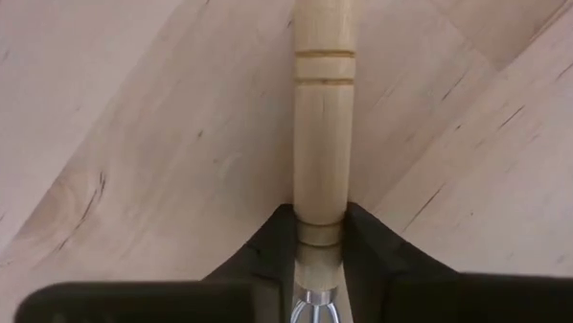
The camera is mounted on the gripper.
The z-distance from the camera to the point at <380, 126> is 0.106 metres.
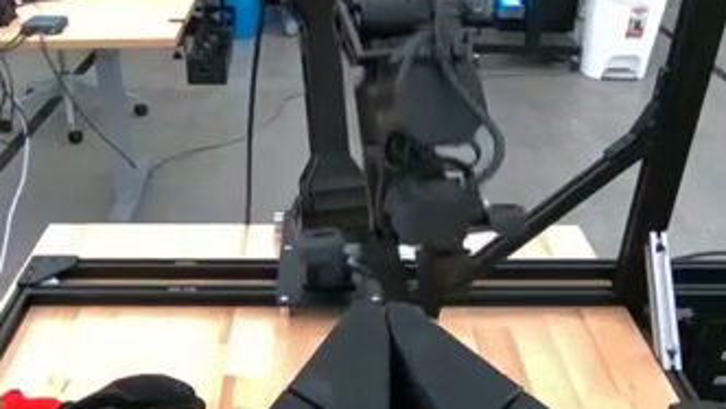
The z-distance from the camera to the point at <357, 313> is 0.100 metres.
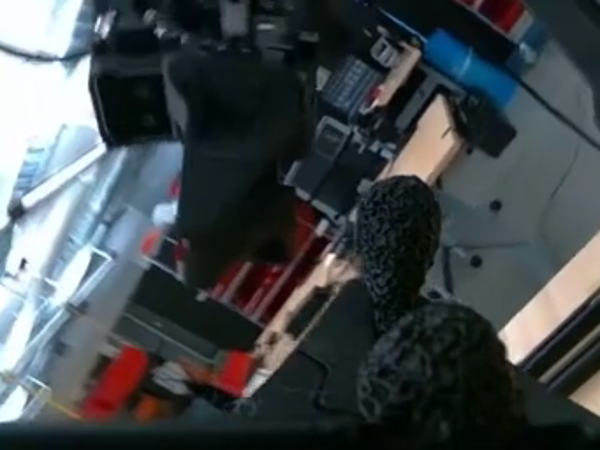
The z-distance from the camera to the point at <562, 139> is 2.983 metres.
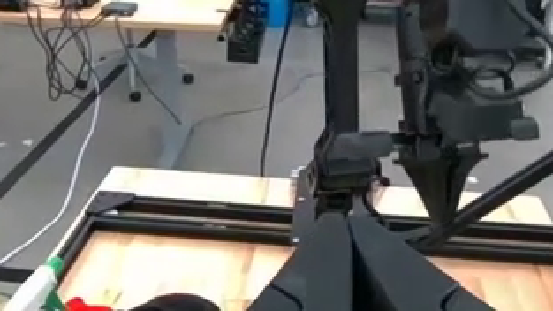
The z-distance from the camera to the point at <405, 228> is 0.876 metres.
